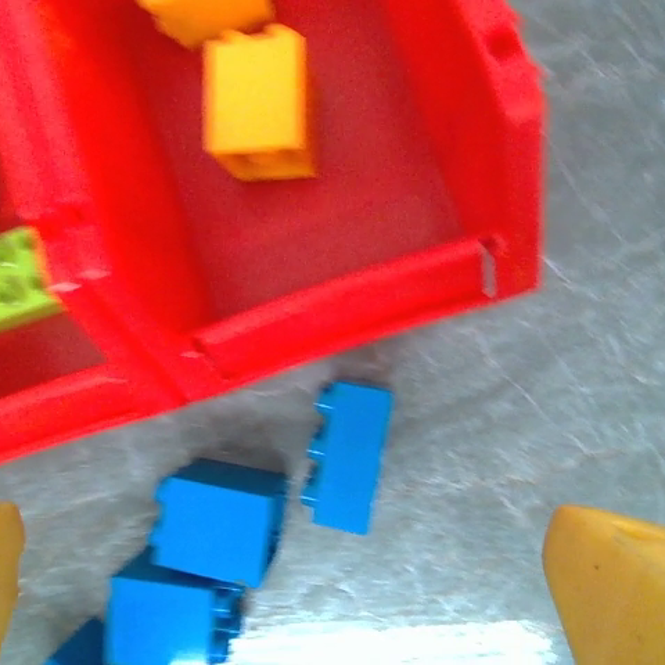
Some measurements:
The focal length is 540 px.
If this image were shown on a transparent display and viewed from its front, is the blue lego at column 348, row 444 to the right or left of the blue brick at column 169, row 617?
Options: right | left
right

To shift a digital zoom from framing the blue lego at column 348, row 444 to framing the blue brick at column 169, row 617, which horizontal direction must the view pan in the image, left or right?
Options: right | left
left

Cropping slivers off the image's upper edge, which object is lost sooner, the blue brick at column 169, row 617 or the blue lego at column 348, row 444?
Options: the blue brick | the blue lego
the blue lego

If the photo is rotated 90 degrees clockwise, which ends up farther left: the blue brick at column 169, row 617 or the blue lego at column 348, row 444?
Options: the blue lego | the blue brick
the blue brick

